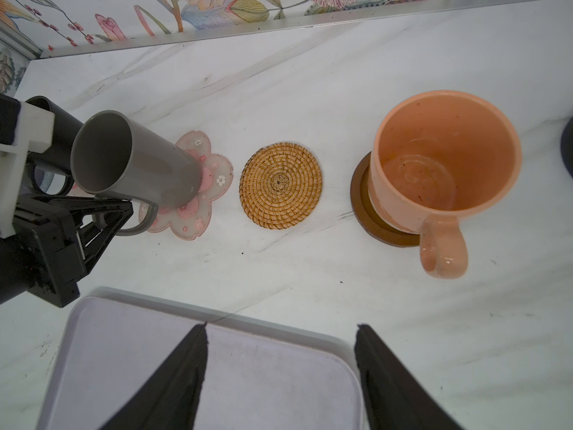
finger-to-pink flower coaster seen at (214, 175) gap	0.272 metres.
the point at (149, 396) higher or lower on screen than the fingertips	Lower.
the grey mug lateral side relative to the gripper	Left.
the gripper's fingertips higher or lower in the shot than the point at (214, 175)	Lower.
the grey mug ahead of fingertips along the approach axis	0.156 metres.
